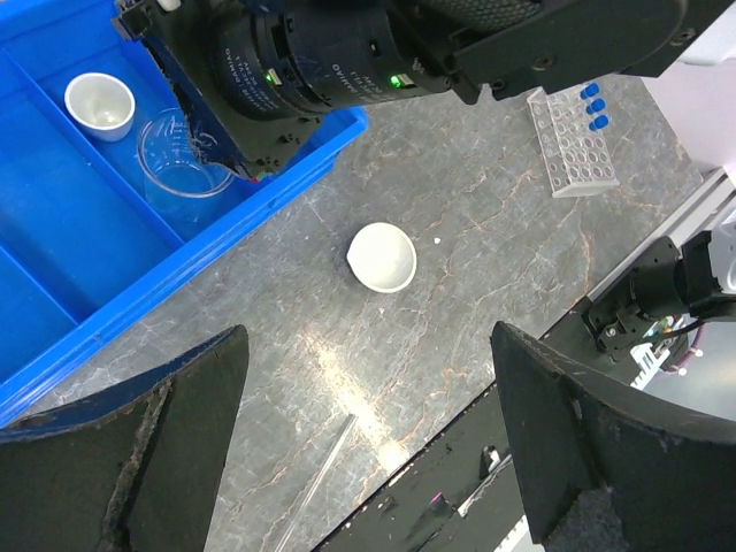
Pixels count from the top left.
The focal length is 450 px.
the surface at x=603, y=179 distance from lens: 20.9 in
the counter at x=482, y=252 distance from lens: 19.0 in
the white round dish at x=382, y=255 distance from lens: 16.5 in
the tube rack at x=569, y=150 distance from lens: 20.9 in
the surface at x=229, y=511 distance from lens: 13.4 in
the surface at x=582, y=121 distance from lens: 20.7 in
